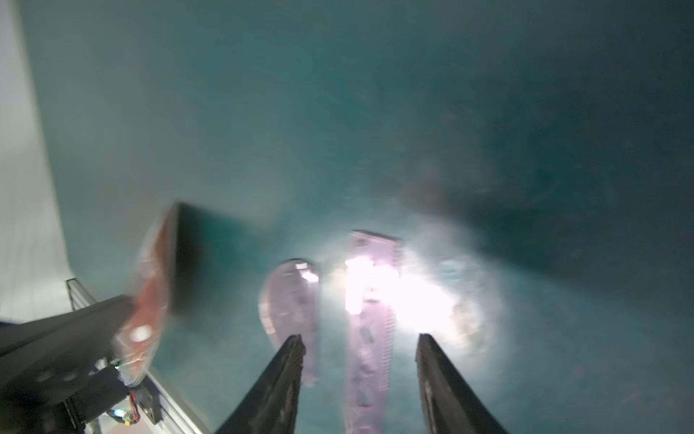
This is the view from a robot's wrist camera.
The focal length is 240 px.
Query: Give me the range from the camera to the surface at (x=500, y=397). In cm, please.
Result: Approx. 12.9 centimeters.
Query: I need to know which is nearer the camera, the surface at (x=275, y=105) or the surface at (x=93, y=412).
Result: The surface at (x=275, y=105).
Query: depth of the surface at (x=600, y=153)
In cm, please.
Result: Approx. 9.5 centimeters.
Query: Depth of the surface at (x=578, y=137) from the viewer? In cm, please.
Result: Approx. 9.7 centimeters.
Query: Who's closer to the camera, the surface at (x=598, y=44) or the surface at (x=137, y=187)?
Result: The surface at (x=598, y=44).
Query: Length of the straight line joining the surface at (x=600, y=153) and the surface at (x=137, y=187)? In cm, please.
Result: Approx. 42.9 centimeters.
